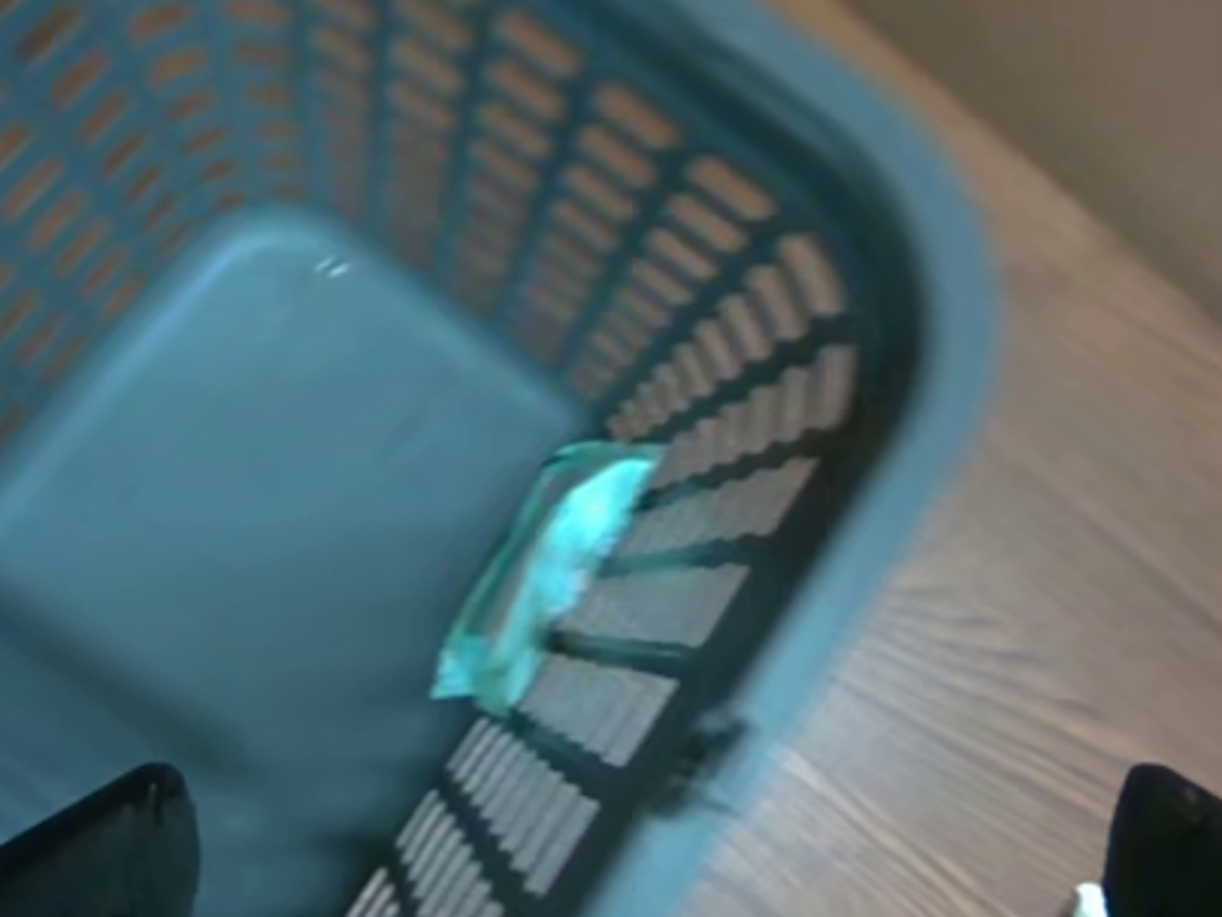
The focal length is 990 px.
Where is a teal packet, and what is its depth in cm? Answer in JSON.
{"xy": [545, 573], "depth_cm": 40.4}
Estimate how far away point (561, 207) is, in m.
0.350
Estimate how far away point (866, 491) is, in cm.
23.3
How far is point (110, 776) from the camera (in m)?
0.411
